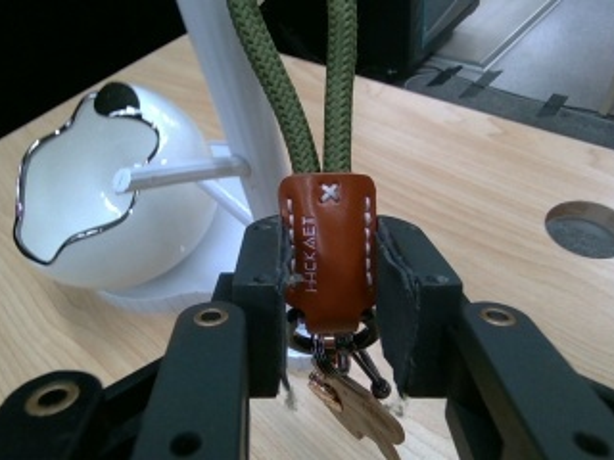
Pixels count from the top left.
Between the keychain @ <327, 246> and the surface at <398, 131>, the more distant from the lens is the surface at <398, 131>.
Measured from the camera, the surface at <545, 294> is 0.248 m away.
Seen from the camera, the surface at <52, 140> lies at a depth of 0.285 m.
